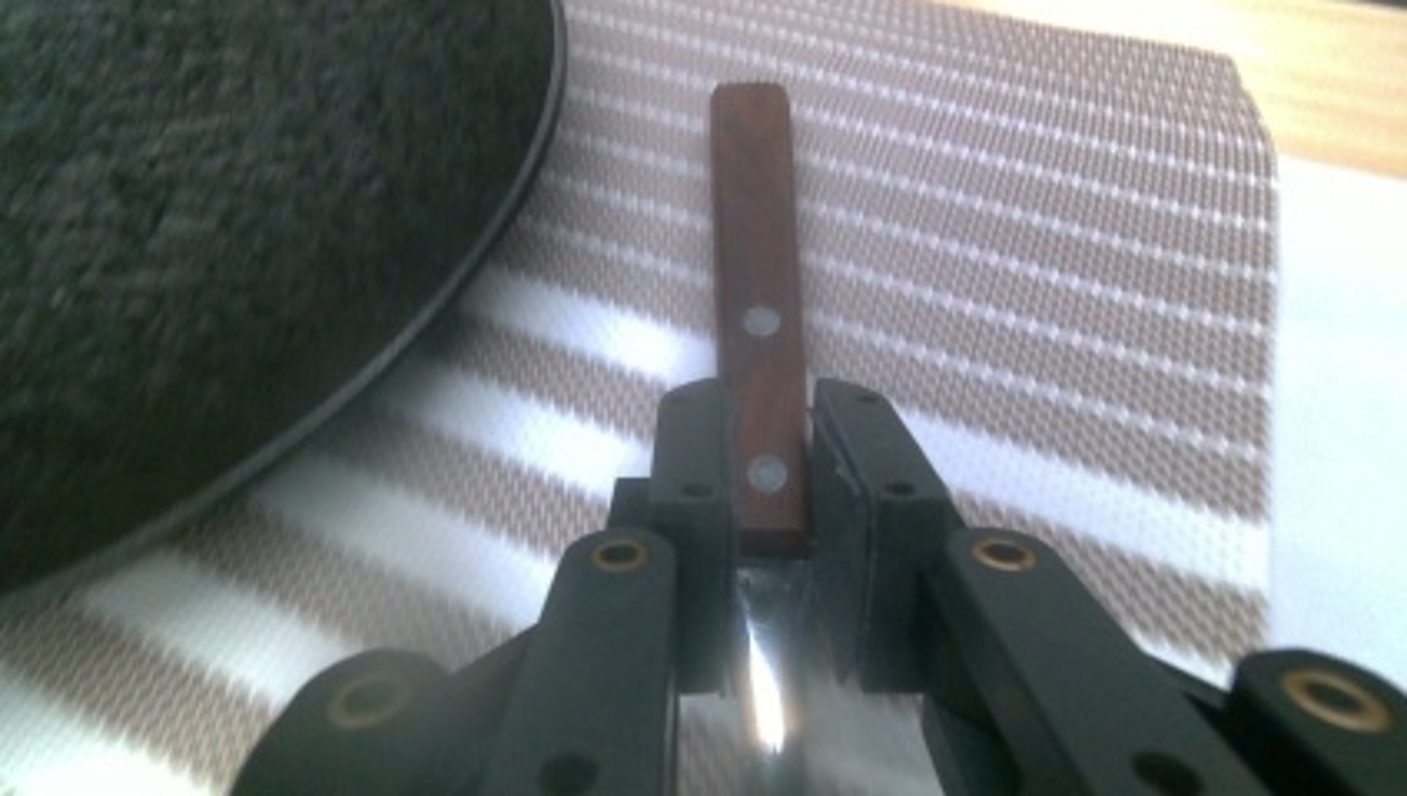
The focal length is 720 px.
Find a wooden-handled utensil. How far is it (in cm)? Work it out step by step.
Position in the image: (754, 283)
Endpoints: (715, 317), (801, 313)
Size in pixels = √((801 - 715)² + (317 - 313)²) = 86 px
True size ≈ 1.2 cm
Distance from the camera = focal length · true size / size in pixels = 720 · 1.2 / 86 = 10.0 cm
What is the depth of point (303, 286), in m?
0.118
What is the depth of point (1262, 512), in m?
0.106
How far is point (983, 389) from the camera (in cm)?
11.8
